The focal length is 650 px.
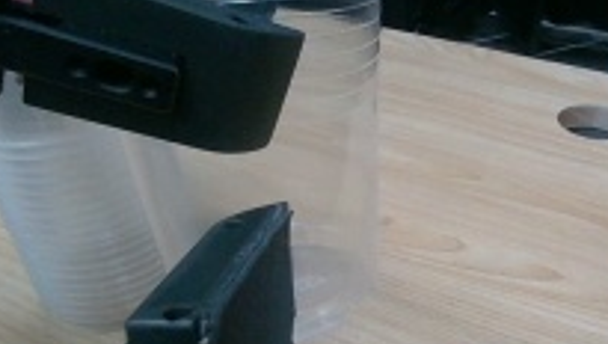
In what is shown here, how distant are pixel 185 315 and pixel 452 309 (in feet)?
0.735

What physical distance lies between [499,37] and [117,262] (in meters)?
2.006

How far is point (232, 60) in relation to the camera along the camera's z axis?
0.106 metres

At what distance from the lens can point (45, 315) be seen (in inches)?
11.86

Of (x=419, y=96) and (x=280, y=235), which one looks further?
(x=419, y=96)

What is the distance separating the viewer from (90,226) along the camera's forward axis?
26.7cm

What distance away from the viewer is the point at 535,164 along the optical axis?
374 millimetres

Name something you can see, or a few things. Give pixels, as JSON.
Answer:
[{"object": "held cup", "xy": [333, 131]}]

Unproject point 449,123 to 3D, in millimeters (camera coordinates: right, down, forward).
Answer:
(97, -33, 425)

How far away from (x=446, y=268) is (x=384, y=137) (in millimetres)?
133

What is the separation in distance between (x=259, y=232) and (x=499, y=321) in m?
0.204

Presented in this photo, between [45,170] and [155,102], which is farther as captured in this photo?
[45,170]

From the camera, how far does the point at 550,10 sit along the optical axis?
2.119 meters

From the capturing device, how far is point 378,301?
287 millimetres

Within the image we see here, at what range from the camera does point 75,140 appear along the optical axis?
0.249 meters

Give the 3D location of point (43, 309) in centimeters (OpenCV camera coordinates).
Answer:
(-11.3, 6.2, 30.5)

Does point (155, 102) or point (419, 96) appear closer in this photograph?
point (155, 102)

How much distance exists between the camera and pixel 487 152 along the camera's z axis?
1.277ft
